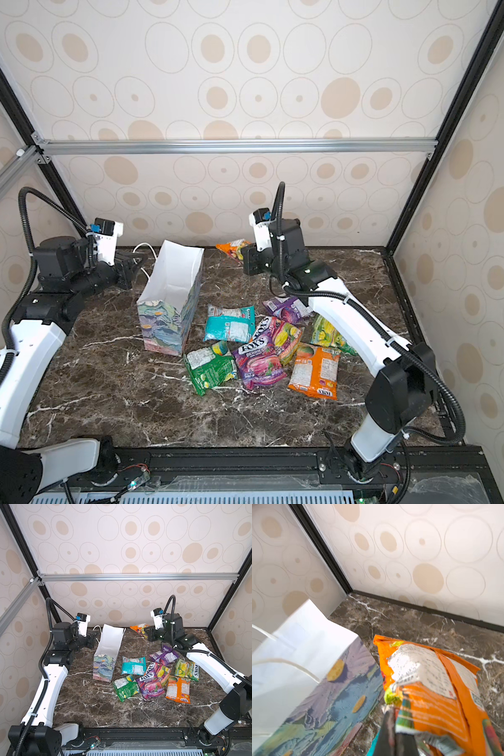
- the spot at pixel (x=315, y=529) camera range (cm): 62.2
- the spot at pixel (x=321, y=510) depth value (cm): 54.0
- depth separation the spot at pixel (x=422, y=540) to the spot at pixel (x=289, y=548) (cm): 20.6
